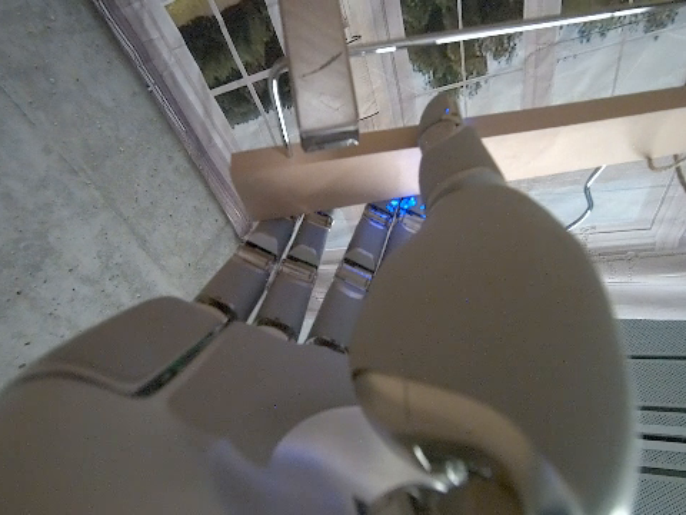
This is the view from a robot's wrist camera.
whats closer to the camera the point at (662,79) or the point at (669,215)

the point at (662,79)

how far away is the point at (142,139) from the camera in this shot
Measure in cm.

65.4 cm

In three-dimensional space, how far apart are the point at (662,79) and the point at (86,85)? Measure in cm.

87.5 cm

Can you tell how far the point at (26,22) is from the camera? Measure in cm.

49.5 cm

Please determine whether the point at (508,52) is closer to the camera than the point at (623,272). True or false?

true

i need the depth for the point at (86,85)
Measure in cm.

56.4 cm

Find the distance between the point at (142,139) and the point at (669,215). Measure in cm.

97.4 cm

